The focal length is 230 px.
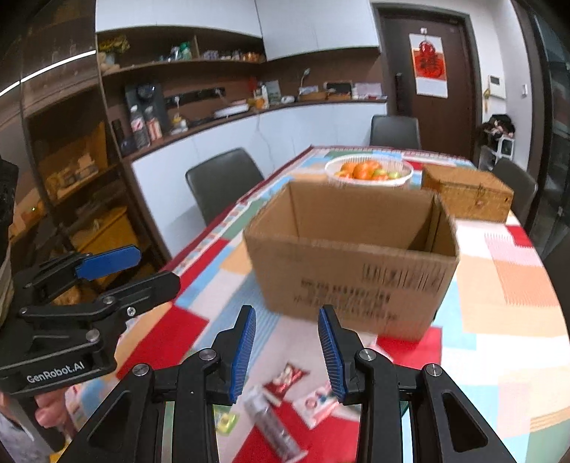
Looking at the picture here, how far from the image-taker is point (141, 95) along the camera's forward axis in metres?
0.996

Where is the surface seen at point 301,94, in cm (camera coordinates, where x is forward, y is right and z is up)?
(193.7, 15.4, 132.9)

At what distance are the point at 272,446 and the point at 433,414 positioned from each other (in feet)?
0.718

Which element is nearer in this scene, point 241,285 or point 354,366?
point 354,366

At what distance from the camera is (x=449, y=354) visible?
0.211m

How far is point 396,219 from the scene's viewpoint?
31.2 cm

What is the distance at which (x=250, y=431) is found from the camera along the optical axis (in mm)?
184

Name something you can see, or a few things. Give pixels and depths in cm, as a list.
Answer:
- brown woven case [469, 194]: 41.1 cm
- silver wrapper [273, 429]: 17.4 cm

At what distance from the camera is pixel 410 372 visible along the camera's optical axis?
0.066m

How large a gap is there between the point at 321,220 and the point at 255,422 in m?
0.310

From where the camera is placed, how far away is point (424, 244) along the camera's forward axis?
311mm

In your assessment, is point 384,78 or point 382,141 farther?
point 384,78

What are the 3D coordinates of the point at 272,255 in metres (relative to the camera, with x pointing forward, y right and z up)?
(0.251, -0.013, -0.026)

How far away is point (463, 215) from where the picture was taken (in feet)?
1.456

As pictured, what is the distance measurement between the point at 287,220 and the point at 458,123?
7.891ft

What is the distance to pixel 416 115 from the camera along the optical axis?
71.74 inches

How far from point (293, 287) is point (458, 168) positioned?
0.587 metres

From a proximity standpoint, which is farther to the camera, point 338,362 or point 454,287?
point 454,287
